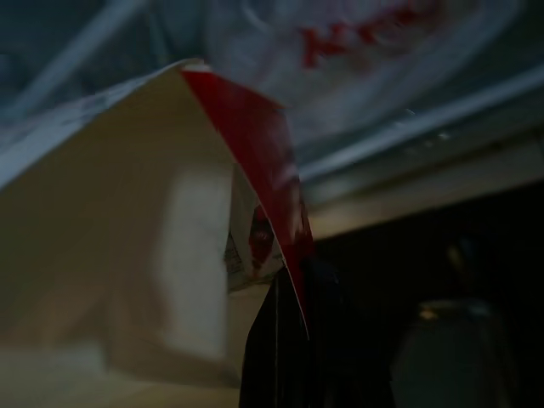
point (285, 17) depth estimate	9.2 inches
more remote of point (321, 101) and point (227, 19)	point (321, 101)
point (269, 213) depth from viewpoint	3.3 inches
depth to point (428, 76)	11.1 inches
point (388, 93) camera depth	11.8 inches
